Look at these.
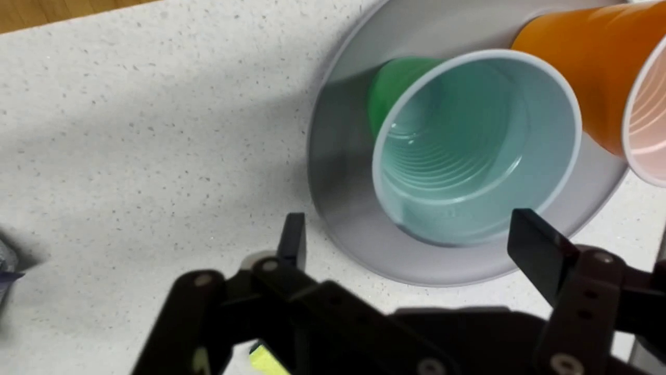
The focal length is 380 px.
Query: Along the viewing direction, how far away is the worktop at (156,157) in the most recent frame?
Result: about 26.9 cm
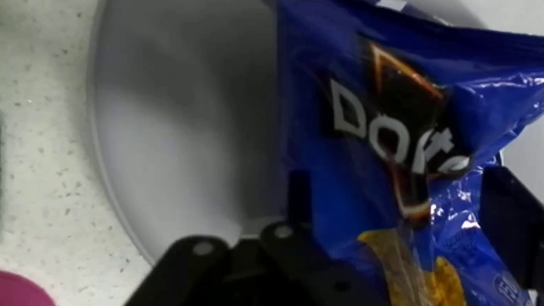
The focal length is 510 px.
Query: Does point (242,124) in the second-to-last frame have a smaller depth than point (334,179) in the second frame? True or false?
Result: false
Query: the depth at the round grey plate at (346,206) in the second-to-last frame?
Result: about 30.3 cm
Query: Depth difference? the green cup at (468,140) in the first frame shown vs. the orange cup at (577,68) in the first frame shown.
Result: about 3.5 cm
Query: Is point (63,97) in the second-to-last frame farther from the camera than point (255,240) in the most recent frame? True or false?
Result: true
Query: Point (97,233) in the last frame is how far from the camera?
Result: about 24.9 cm
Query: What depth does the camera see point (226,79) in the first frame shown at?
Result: about 25.2 cm
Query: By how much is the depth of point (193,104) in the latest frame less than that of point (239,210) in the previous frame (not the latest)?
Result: 8.3 cm
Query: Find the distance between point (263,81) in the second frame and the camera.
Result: about 21.1 cm
